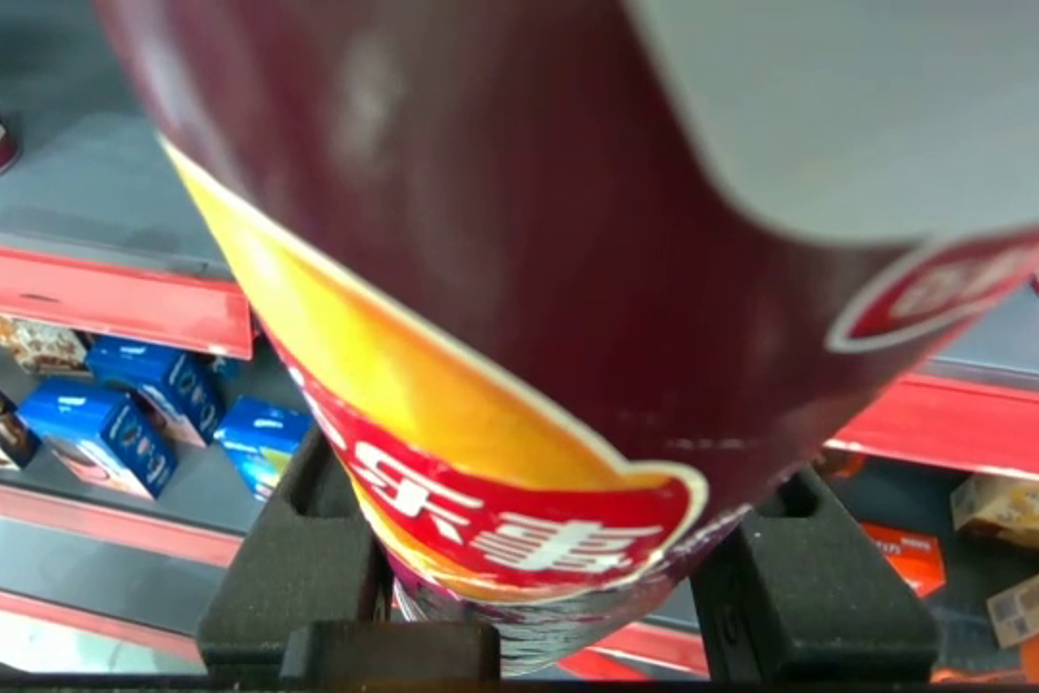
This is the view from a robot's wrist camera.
Prompt: longest dimension the dark blue cracker box @ (x=87, y=420)
Measure in centimeters. Reply in plain English.
Response: From one end to the other, the dark blue cracker box @ (x=87, y=420) is roughly 16.2 cm.

